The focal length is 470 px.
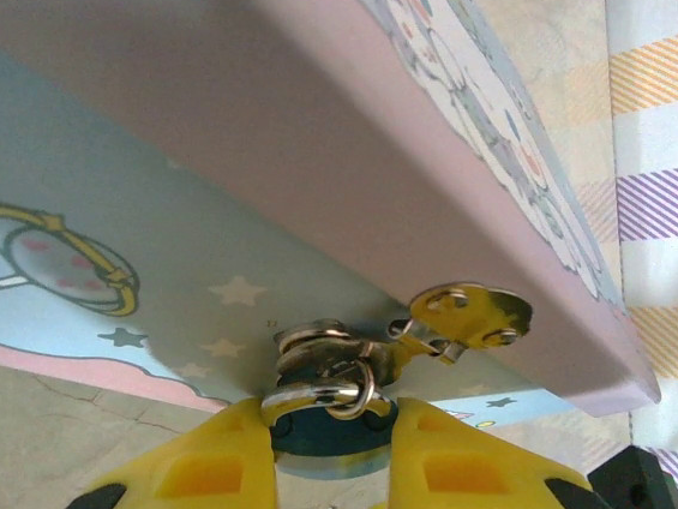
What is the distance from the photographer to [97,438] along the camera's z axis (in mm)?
125

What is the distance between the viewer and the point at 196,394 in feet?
0.316

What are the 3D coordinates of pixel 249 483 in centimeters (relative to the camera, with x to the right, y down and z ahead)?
(-1.2, 3.1, 6.4)

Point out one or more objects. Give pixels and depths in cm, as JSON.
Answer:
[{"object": "tiny padlock", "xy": [333, 441], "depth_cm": 8.5}, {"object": "pale blue tin", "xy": [71, 251], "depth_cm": 5.6}]

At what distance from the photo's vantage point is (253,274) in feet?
0.199

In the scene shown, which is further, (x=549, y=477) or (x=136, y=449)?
(x=136, y=449)

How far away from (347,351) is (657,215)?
0.685 metres

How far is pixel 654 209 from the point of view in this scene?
24.32 inches

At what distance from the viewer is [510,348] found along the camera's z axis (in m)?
0.073

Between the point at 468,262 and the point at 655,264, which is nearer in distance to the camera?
the point at 468,262

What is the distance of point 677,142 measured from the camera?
0.609 m

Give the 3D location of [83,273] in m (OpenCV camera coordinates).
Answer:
(-0.033, 0.002, 0.059)

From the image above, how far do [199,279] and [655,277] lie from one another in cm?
69.4

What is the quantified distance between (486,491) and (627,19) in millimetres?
792

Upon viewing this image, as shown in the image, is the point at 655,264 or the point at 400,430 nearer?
the point at 400,430

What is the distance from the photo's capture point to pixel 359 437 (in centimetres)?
8.6

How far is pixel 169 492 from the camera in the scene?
64 millimetres

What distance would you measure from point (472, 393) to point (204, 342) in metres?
0.056
